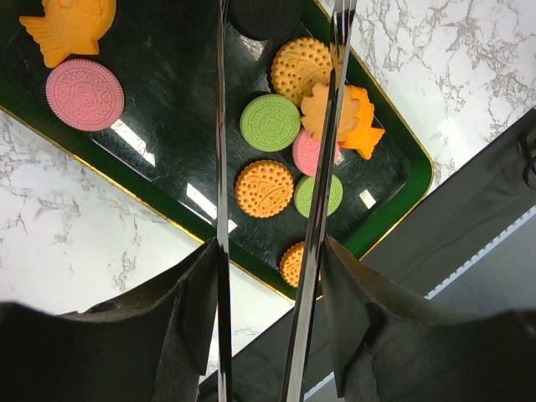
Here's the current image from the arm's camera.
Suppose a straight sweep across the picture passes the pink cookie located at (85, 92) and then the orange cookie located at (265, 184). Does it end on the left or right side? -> Right.
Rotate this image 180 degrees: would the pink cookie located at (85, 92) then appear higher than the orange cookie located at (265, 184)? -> No.
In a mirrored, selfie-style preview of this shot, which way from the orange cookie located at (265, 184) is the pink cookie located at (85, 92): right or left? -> Right.
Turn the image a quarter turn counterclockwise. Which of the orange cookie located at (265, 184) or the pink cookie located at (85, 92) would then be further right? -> The orange cookie.
